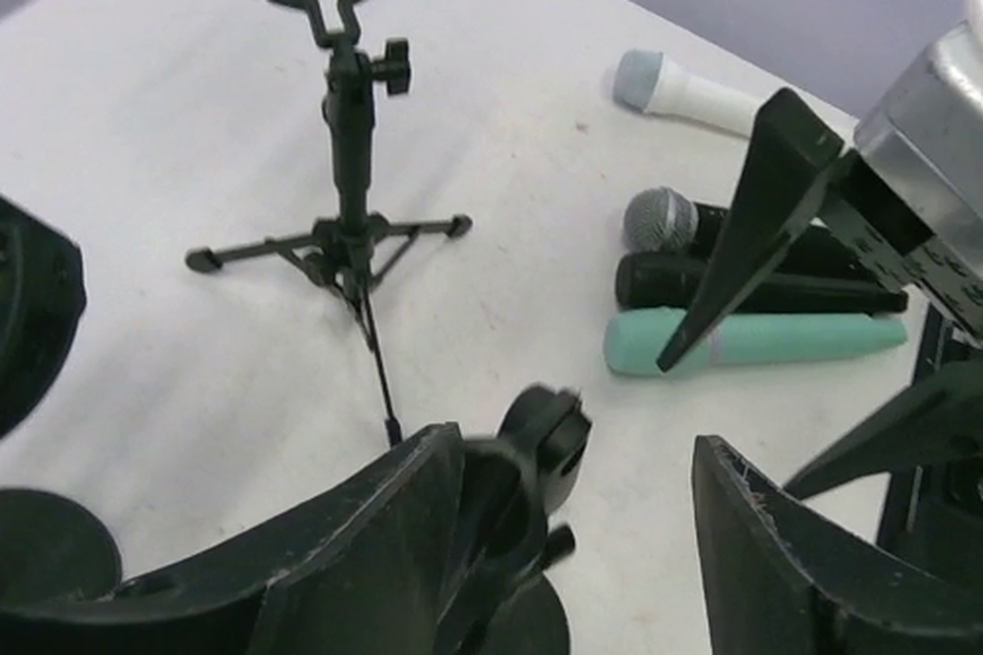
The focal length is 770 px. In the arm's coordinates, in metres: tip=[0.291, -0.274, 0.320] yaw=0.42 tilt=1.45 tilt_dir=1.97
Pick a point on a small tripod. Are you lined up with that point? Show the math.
Small tripod: pixel (334, 253)
Going straight down, the gripper lands at: (549, 496)
Gap right in the picture ≈ -0.096 m
Gap up in the picture ≈ 0.207 m
Picture right, in the arm's axes = (cos(yaw), sin(yaw)) = (cos(0.42), sin(0.42)) = (0.913, 0.408)
Picture up, in the arm's axes = (-sin(yaw), cos(yaw)) = (-0.408, 0.913)
Move = gap right × picture right + gap up × picture up = -0.096 × (0.913, 0.408) + 0.207 × (-0.408, 0.913) = (-0.172, 0.150) m
Goal = tip + move = (0.291, -0.274) + (-0.172, 0.150) = (0.119, -0.124) m
Length of the move = √((-0.172)² + 0.150²) = 0.228 m
Lined up (within 0.02 m)? 0.228 ≥ 0.02, so no
